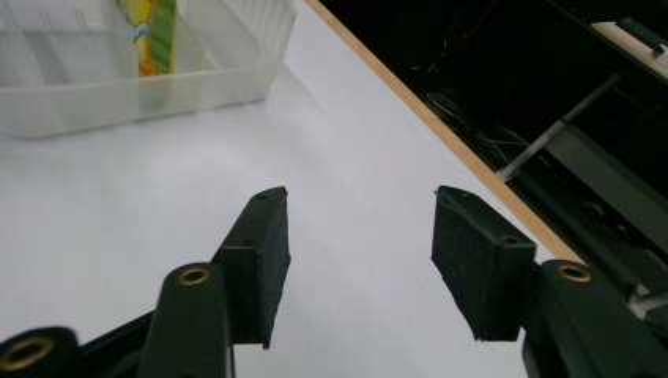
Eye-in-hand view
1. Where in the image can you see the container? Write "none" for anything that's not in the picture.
x=144, y=81
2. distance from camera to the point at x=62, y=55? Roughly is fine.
29 cm
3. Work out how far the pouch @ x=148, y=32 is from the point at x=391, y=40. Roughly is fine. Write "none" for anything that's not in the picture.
143 cm
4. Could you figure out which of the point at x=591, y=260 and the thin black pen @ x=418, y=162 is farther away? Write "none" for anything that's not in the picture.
none
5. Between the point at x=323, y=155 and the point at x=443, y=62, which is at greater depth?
the point at x=443, y=62
